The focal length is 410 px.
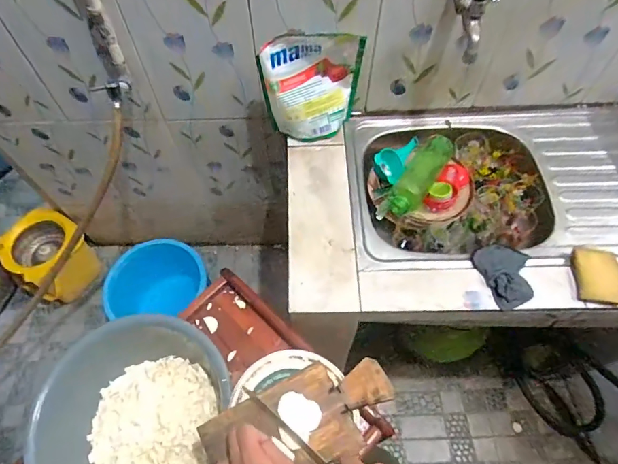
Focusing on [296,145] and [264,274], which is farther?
[264,274]

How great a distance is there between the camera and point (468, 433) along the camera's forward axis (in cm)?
127.3

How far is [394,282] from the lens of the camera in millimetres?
810

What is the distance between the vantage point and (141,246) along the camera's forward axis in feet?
4.166

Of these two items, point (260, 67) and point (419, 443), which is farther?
point (419, 443)

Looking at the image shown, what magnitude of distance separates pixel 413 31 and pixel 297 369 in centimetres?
66.3

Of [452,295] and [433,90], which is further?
[433,90]

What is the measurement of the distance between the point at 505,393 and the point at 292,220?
0.967 meters

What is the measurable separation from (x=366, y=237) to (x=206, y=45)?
1.660 ft

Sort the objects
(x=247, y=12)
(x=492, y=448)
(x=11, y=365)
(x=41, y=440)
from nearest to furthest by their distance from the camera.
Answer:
(x=41, y=440)
(x=247, y=12)
(x=492, y=448)
(x=11, y=365)

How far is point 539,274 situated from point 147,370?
742 millimetres

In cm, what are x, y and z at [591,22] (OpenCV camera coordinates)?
(52.9, -39.3, 81.2)

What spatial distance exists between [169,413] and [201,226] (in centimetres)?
89.1

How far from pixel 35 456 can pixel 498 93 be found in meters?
1.108

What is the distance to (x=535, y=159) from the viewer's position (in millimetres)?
924

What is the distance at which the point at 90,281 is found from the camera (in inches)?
58.57

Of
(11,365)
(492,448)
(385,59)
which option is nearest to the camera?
(385,59)

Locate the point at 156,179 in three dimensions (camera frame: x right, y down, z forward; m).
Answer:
(-0.483, -0.167, 1.279)

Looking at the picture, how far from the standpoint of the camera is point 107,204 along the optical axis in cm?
139.9

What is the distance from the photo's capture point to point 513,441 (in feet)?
4.184

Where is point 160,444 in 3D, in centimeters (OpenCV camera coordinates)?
(-24.0, 34.3, 65.2)

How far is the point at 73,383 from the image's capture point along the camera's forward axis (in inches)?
26.14

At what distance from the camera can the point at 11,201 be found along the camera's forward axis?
68.19 inches
